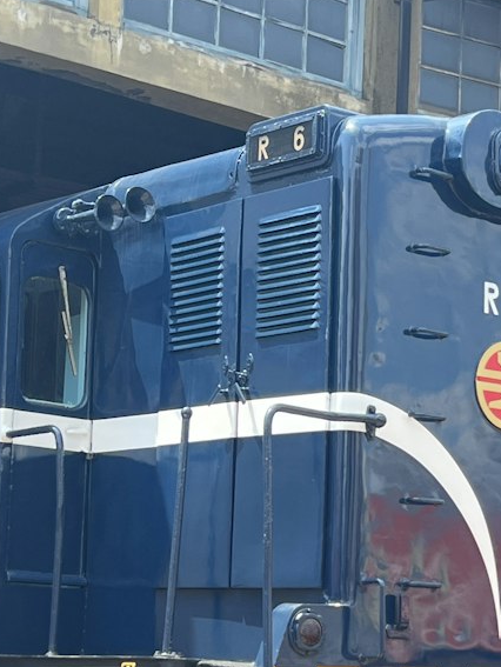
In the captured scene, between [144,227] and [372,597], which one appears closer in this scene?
[372,597]

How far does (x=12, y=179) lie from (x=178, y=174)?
4.75 m

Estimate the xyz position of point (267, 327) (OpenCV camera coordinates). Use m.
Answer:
(0.07, -0.02, 7.23)

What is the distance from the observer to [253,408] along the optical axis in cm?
720

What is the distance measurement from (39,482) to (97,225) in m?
1.23

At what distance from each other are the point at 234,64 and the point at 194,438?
3.68 meters

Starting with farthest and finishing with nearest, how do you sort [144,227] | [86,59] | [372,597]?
[86,59], [144,227], [372,597]

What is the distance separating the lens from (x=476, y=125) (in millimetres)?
7193

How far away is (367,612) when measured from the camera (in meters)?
6.66

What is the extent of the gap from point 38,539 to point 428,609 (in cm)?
203

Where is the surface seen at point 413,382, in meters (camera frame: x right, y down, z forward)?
(0.68, 0.20, 7.01)

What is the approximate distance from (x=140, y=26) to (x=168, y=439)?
3478mm

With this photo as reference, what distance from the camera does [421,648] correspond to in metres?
6.80

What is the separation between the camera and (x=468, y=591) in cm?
701

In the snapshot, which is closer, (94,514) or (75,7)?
(94,514)

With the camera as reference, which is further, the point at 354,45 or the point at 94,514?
the point at 354,45

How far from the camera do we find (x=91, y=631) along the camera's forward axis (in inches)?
311

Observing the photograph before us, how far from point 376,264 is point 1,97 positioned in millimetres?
5723

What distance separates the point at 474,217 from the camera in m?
7.30

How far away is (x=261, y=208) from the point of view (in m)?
7.38

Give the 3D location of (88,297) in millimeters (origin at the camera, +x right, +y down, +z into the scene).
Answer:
(-774, -171, 8188)

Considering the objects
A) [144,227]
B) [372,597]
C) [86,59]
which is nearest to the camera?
[372,597]

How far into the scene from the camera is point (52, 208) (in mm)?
8087
